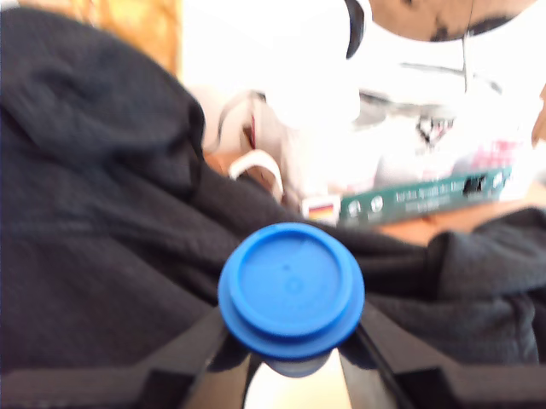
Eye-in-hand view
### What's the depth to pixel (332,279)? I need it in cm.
roughly 9.4 centimeters

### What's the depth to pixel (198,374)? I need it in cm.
roughly 7.7 centimeters

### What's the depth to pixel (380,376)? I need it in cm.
roughly 8.3 centimeters

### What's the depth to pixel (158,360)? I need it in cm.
roughly 8.2 centimeters

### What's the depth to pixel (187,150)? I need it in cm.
roughly 31.4 centimeters

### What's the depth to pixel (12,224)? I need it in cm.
roughly 25.8 centimeters

